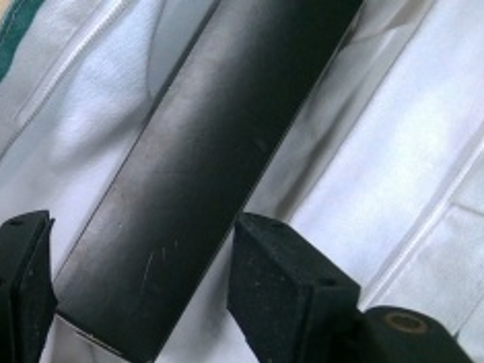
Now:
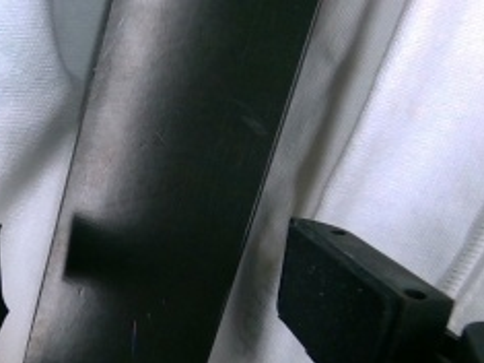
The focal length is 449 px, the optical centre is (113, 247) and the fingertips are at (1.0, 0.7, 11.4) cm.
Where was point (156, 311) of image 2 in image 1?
[157, 261]
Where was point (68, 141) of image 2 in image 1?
[133, 133]
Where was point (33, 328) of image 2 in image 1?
[77, 244]
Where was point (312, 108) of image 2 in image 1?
[296, 163]
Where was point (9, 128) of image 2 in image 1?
[97, 111]
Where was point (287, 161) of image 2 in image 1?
[272, 195]
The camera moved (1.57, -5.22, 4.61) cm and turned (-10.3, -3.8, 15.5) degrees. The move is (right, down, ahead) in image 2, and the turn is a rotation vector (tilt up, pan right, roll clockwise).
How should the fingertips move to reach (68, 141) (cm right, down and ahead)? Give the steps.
Same point in image 1: (133, 133)
Lens distortion: small
Without the rotation = (133, 133) rotated by (10.3, 3.8, -15.5) degrees = (120, 37)
Parallax in y = 37 − 141 = -104 px
Pixels from centre = 37 − 247 = -210 px
Depth = (focal length × move down − pixels from centre × move ahead) / parallax = (449 × (-5.22) − (-210) × 4.61) / (-104) = (-2343.78 − (-968.1)) / (-104) = -1375.68 / (-104) = 13.2 cm
Right of the camera = (x − centre x) × depth / focal length = (68 − 113) × 13.2 / 449 = -1.3 cm
Down from the camera = (y − centre y) × depth / focal length = (141 − 247) × 13.2 / 449 = -3.1 cm
From the fingertips = (right, down, depth) − fingertips = (-1.3, -3.1, 13.2) − (1.0, 0.7, 11.4) = (-2.3, -3.8, 1.8) cm
Between the fingers? no
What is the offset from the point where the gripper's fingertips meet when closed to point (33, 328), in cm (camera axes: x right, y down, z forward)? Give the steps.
Same point in image 1: (77, 244)
Lens distortion: small
Without the rotation = (77, 244) rotated by (10.3, 3.8, -15.5) degrees = (96, 169)
Parallax in y = 169 − 328 = -159 px
Pixels from centre = 169 − 247 = -78 px
Depth = (focal length × move down − pixels from centre × move ahead) / parallax = (449 × (-5.22) − (-78) × 4.61) / (-159) = (-2343.78 − (-359.58)) / (-159) = -1984.2 / (-159) = 12.5 cm
Right of the camera = (x − centre x) × depth / focal length = (33 − 113) × 12.5 / 449 = -2.2 cm
Down from the camera = (y − centre y) × depth / focal length = (328 − 247) × 12.5 / 449 = 2.3 cm
From the fingertips = (right, down, depth) − fingertips = (-2.2, 2.3, 12.5) − (1.0, 0.7, 11.4) = (-3.2, 1.6, 1.1) cm
Between the fingers? maybe
